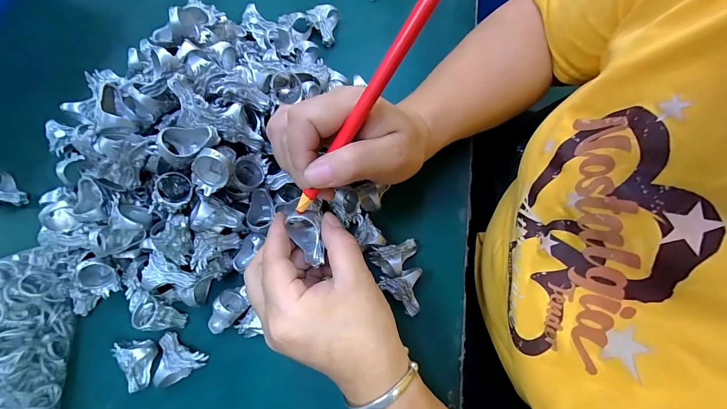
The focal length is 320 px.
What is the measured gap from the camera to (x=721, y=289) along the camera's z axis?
4.98 inches

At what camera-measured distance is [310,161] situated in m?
0.184

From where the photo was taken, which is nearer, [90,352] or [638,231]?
[638,231]

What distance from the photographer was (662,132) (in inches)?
6.29

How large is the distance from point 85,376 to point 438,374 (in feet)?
0.937

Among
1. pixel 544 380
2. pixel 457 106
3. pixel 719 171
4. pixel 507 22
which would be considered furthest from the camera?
pixel 507 22

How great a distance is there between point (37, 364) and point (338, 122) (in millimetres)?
281

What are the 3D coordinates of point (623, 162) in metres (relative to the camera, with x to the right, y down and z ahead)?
(0.141, -0.023, 0.174)

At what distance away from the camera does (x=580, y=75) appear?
0.261 meters

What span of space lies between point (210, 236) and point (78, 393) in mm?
169

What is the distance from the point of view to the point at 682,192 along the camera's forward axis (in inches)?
6.08

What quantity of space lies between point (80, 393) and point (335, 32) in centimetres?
40.1

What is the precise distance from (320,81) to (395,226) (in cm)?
15.2

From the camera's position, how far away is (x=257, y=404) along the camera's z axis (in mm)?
261

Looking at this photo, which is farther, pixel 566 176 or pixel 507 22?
pixel 507 22

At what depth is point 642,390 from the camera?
0.135 m

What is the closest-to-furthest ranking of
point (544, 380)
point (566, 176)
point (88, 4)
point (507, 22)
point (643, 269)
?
1. point (643, 269)
2. point (544, 380)
3. point (566, 176)
4. point (507, 22)
5. point (88, 4)

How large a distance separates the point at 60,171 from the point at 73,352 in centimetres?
15.1

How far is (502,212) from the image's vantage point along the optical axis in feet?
0.935

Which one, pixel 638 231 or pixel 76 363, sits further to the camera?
pixel 76 363

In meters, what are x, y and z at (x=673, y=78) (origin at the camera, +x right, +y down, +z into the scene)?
(0.151, -0.062, 0.157)

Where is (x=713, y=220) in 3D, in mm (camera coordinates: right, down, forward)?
(154, 7, 141)

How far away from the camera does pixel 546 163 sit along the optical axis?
22.5 cm
